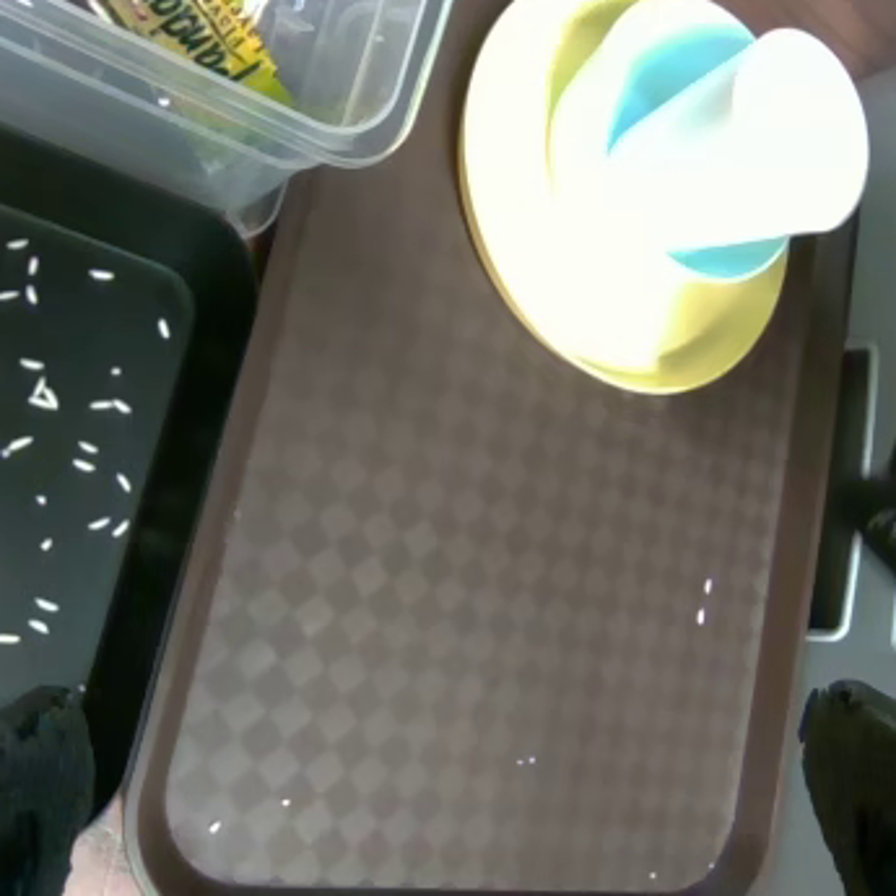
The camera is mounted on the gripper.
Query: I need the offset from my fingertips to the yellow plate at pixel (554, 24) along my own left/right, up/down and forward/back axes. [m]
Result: Right: 0.047 m / up: 0.070 m / forward: 0.327 m.
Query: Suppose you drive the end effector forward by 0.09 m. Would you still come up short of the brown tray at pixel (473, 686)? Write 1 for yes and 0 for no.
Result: 1
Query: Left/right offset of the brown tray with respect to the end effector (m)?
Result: Right: 0.012 m.
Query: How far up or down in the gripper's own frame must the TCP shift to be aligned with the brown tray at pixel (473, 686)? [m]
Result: Down: 0.165 m.
